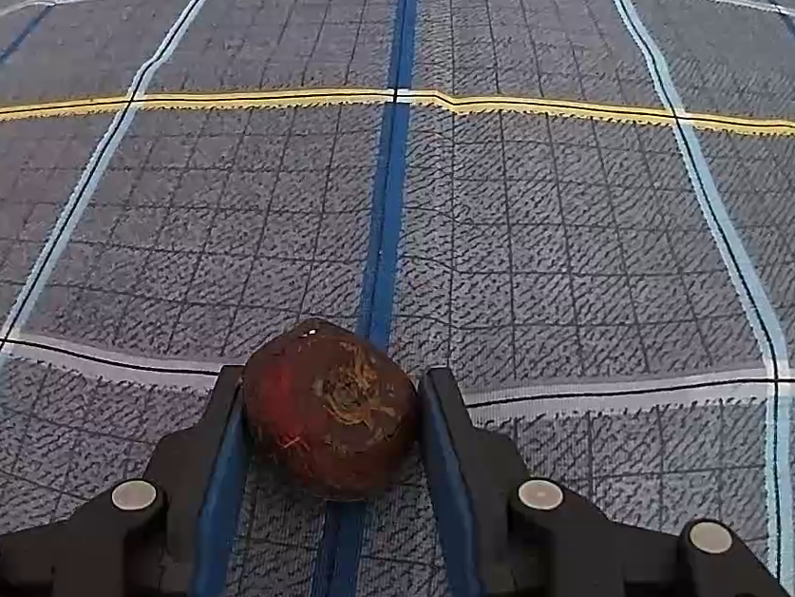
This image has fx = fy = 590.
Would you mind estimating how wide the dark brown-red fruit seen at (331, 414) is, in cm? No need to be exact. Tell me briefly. My estimate is 4 cm.
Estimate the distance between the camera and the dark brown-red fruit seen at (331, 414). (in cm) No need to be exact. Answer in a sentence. The dark brown-red fruit seen at (331, 414) sits about 10 cm away.
